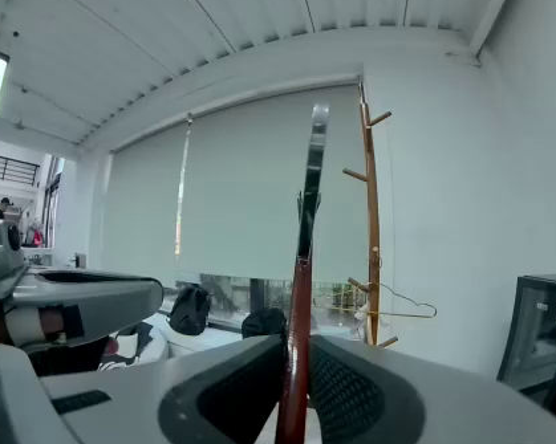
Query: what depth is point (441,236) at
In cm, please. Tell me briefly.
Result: In this image, the depth of point (441,236) is roughly 96.2cm.
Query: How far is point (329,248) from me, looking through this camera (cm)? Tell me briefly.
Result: From the viewpoint of this photo, point (329,248) is 139.4cm away.
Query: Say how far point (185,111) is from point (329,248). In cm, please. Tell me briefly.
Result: The estimated distance from point (329,248) to point (185,111) is 207.5cm.
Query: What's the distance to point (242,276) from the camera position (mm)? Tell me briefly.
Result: The camera sees point (242,276) at a depth of 1593mm.
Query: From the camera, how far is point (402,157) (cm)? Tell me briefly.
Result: The estimated depth of point (402,157) from the camera is 109.8cm.
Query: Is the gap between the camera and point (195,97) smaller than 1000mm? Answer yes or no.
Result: No.
